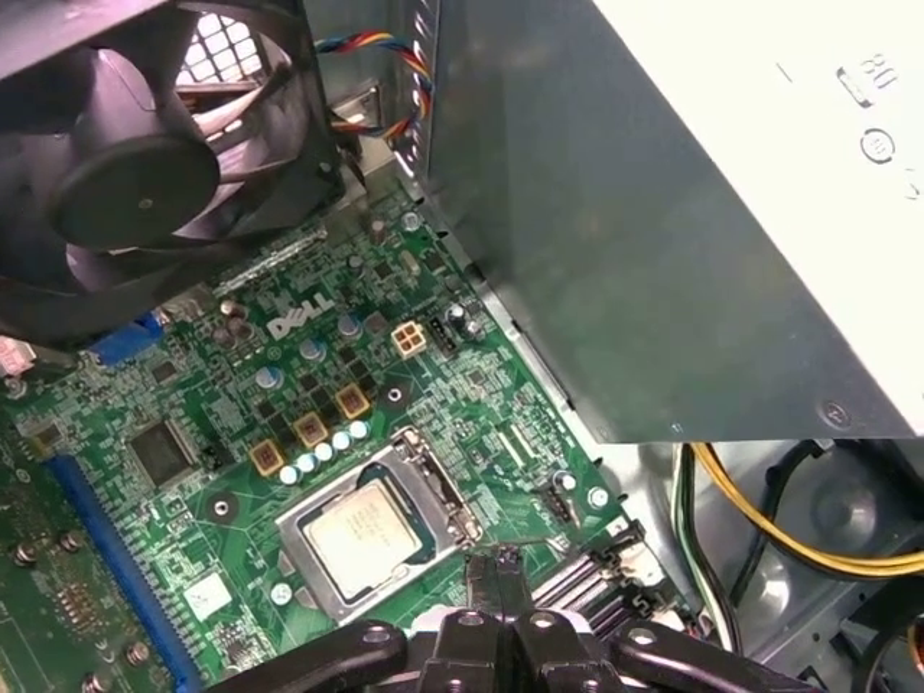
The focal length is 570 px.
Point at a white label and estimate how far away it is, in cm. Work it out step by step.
Position in the image: (207, 595)
Endpoints: (191, 607), (224, 585)
Size in the image = sqrt((224 - 191)^2 + (607 - 585)^2) = 40 px
Actual size ≈ 1.3 cm
Depth = focal length * actual size / size in the image = 570 * 1.3 / 40 = 18.5 cm
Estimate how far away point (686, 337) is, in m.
0.130
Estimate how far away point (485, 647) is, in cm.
10.3
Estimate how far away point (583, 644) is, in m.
0.107
